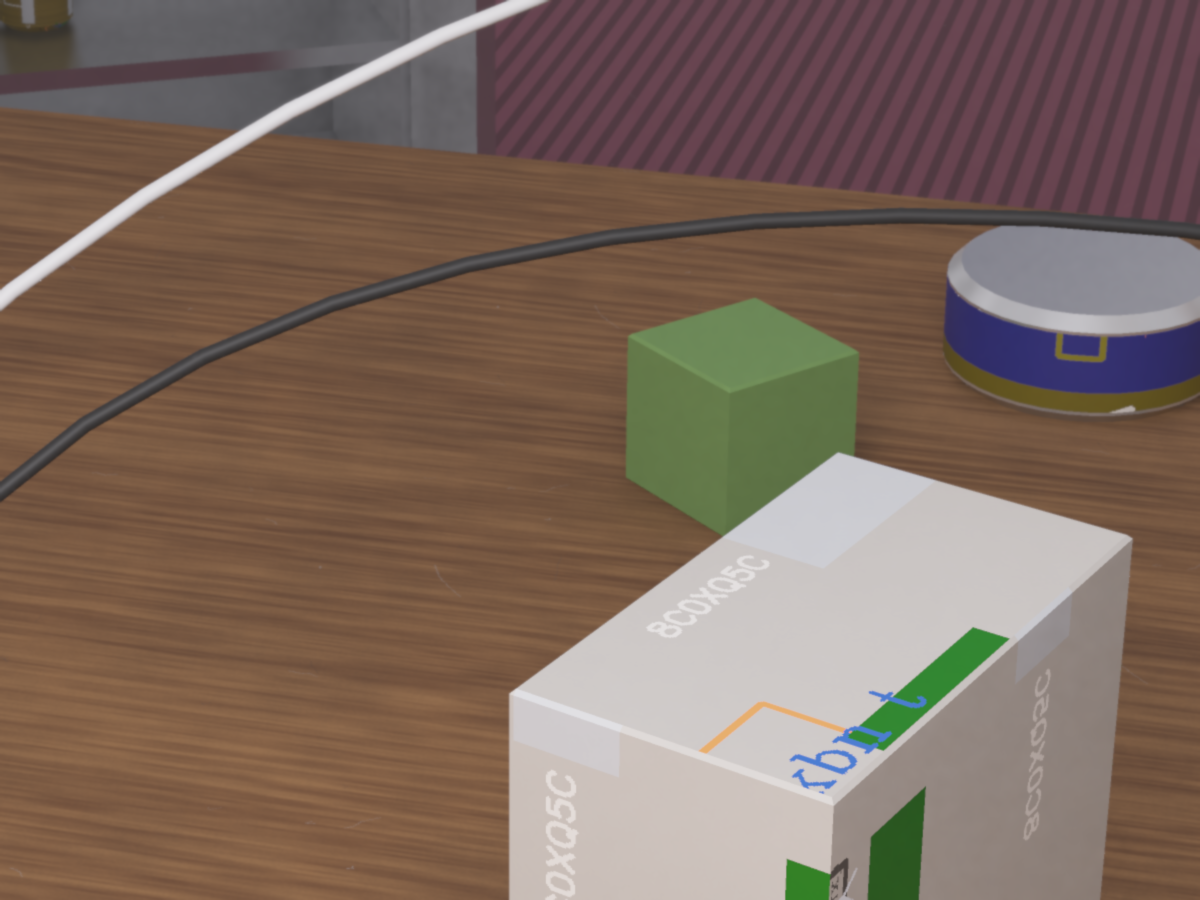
The block at [735, 409] appears at a camera distance of 918 millimeters.
The can at [1075, 322] is at a depth of 991 millimeters.
Subtracting the depth of the spot at [319, 613] from that of the spot at [316, 179] gives 284 millimeters.
The actual distance between the spot at [1070, 198] and the block at [735, 409] is close to 2113 millimeters.
Looking through the camera, the spot at [1070, 198] is about 2985 millimeters away.
The actual distance between the can at [1075, 322] and the spot at [1053, 885] is close to 430 millimeters.
